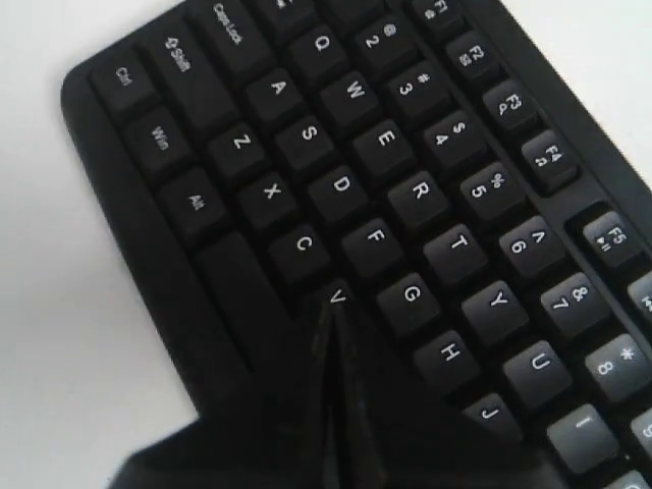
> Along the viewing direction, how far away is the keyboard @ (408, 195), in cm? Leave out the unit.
14.5
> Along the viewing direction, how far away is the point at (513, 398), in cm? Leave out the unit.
13.3
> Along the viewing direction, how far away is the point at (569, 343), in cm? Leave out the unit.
13.5
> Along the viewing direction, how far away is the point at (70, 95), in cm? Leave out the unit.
16.6
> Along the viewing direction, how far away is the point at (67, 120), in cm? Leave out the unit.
16.7
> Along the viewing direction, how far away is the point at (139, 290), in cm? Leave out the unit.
16.4
